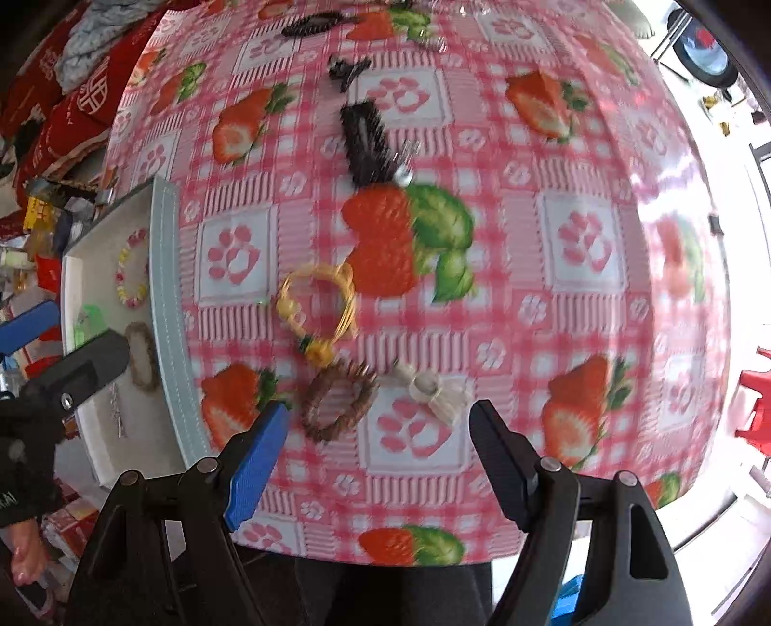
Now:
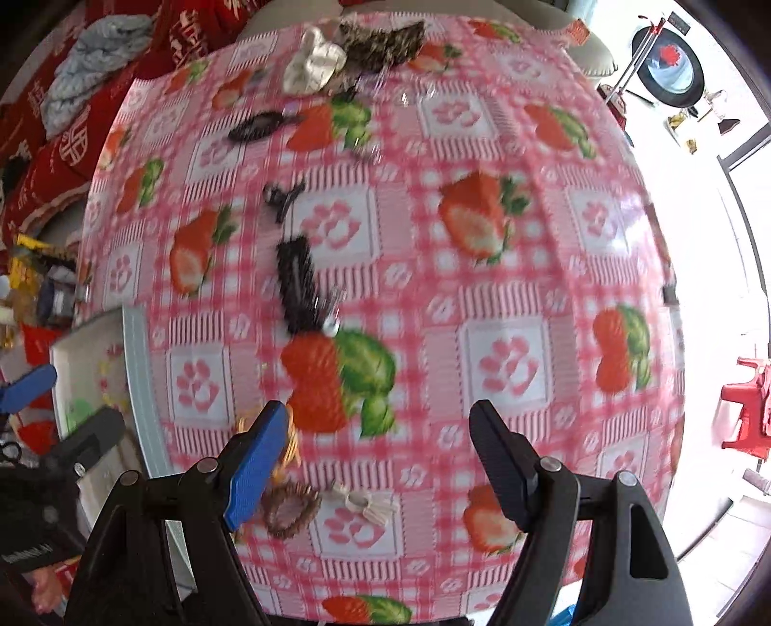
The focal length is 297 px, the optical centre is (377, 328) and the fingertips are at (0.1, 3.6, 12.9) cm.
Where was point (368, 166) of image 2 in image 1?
[434, 54]
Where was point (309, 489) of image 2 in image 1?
[365, 370]
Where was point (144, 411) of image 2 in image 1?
[165, 297]
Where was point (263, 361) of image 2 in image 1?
[319, 217]
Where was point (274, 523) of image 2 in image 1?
[313, 423]
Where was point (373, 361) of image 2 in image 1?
[449, 215]
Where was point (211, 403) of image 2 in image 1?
[249, 271]
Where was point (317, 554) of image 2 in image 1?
[362, 468]
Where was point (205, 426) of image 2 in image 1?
[237, 301]
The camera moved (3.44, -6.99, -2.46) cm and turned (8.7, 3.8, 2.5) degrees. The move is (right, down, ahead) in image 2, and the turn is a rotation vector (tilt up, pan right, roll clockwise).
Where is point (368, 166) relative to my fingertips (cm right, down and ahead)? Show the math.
Match in image 1: (434, 54)
Lens distortion: too large to triangulate
Depth ~ 23.2 cm
Right of the camera ~ -0.8 cm
Down from the camera ~ -14.2 cm
Offset = (right, down, depth) - fingertips = (-0.8, -14.2, 23.2) - (0.1, 3.6, 12.9) = (-0.9, -17.8, 10.3) cm
Is that point where the fingertips would close? no
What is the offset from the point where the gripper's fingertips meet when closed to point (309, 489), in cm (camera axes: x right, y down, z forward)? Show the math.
Match in image 1: (365, 370)
Lens distortion: too large to triangulate
Depth ~ 19.8 cm
Right of the camera ~ -5.2 cm
Down from the camera ~ 12.3 cm
Offset = (right, down, depth) - fingertips = (-5.2, 12.3, 19.8) - (0.1, 3.6, 12.9) = (-5.3, 8.7, 6.9) cm
Is that point where the fingertips would close? no
